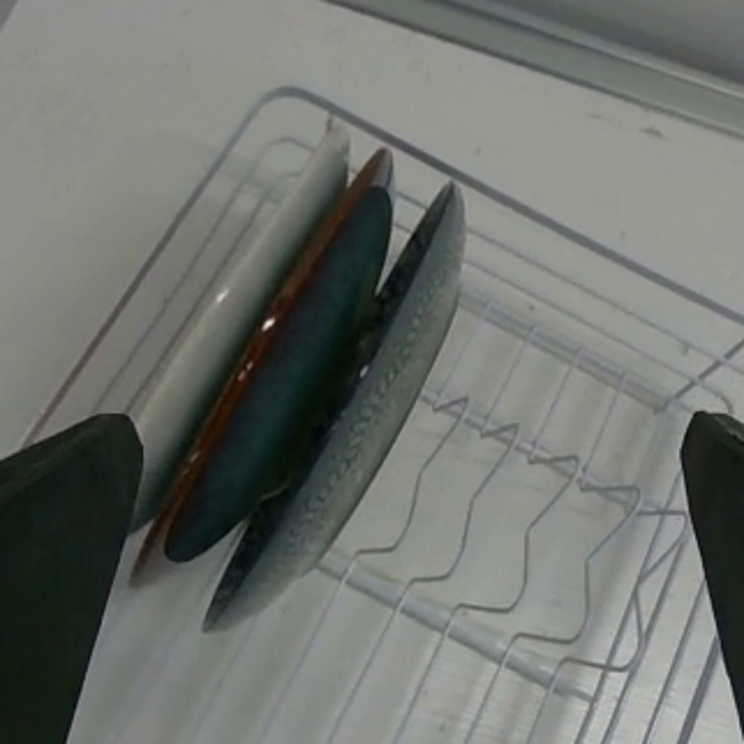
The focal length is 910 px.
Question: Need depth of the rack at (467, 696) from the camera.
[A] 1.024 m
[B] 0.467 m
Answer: [B]

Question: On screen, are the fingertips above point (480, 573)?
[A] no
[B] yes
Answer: [B]

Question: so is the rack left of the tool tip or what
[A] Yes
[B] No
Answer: [B]

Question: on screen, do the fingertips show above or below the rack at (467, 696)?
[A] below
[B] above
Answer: [B]

